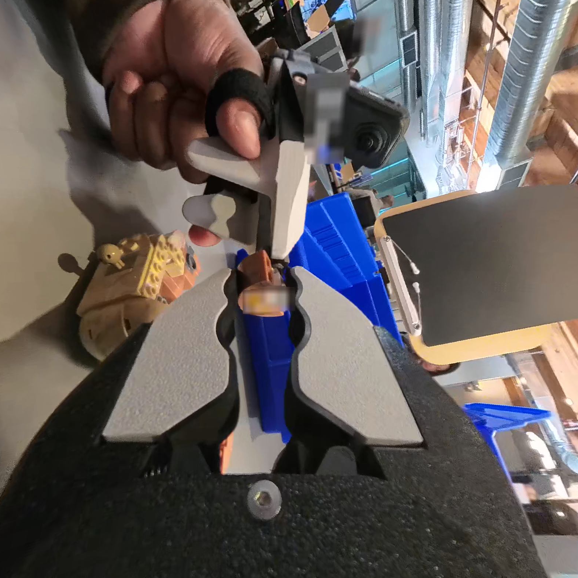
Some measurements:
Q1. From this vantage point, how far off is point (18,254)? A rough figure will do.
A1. Looks like 5 in.

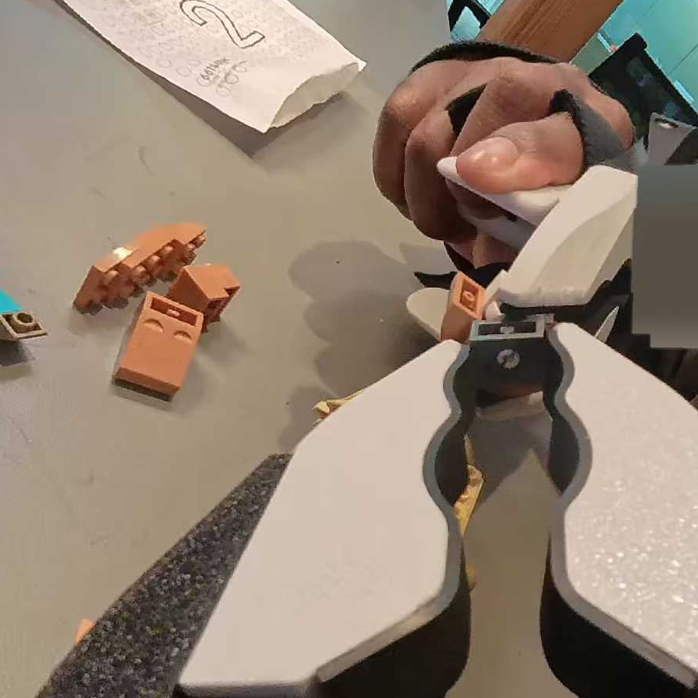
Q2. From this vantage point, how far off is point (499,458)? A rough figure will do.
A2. Looks like 11 in.

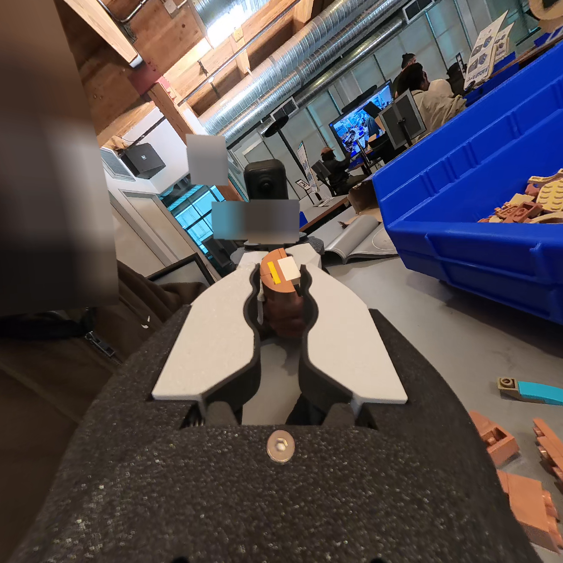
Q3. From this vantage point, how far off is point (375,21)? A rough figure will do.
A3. Looks like 174 in.

